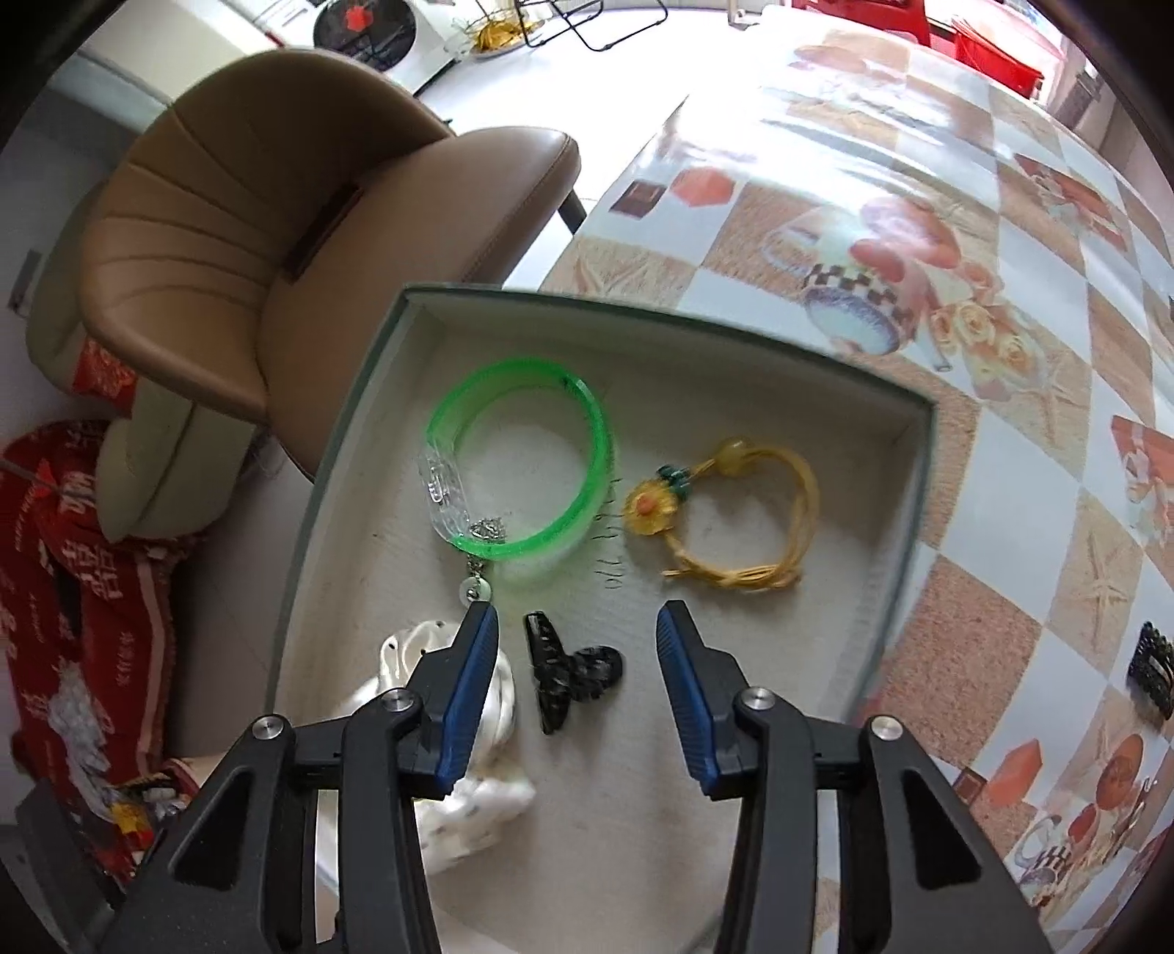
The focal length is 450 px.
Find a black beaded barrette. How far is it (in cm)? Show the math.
Position in the image: (577, 677)
Edges: (533, 674), (622, 659)
Size in the image = √((622 - 533)² + (674 - 659)²) = 90 px
Actual size ≈ 3.0 cm
Distance = focal length × actual size / size in the image = 450 × 3.0 / 90 = 15.0 cm
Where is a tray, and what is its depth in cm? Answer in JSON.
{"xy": [617, 859], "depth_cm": 13.5}
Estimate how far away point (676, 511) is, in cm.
14.8
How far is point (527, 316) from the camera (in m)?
0.161
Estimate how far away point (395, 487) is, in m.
0.194
